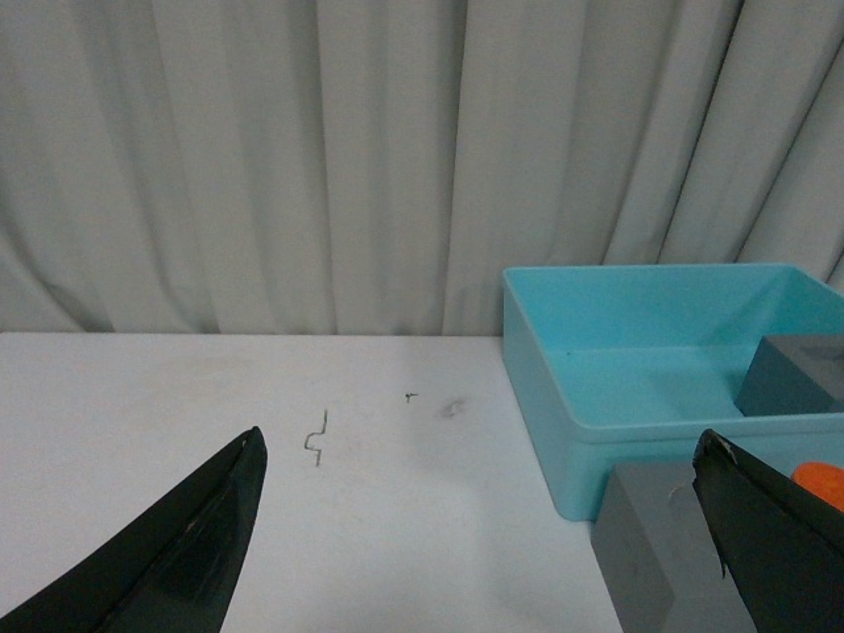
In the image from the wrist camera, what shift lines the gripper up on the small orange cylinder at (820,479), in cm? 24.0 centimeters to the right and 17.7 centimeters down
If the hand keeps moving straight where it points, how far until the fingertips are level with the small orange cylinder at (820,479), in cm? 15.5 centimeters
